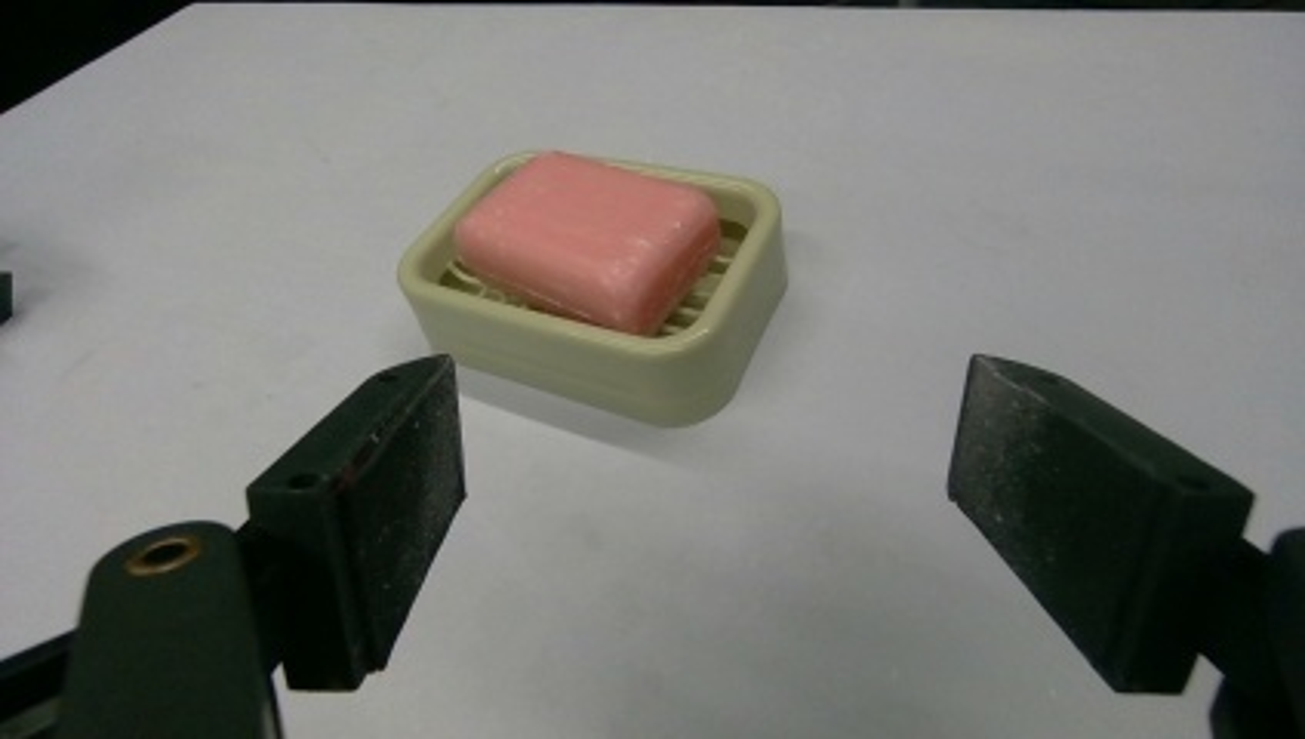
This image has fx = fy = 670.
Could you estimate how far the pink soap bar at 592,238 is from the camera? Roughly 20.4 centimetres from the viewpoint.
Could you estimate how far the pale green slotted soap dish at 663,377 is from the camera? Roughly 19.3 centimetres from the viewpoint.
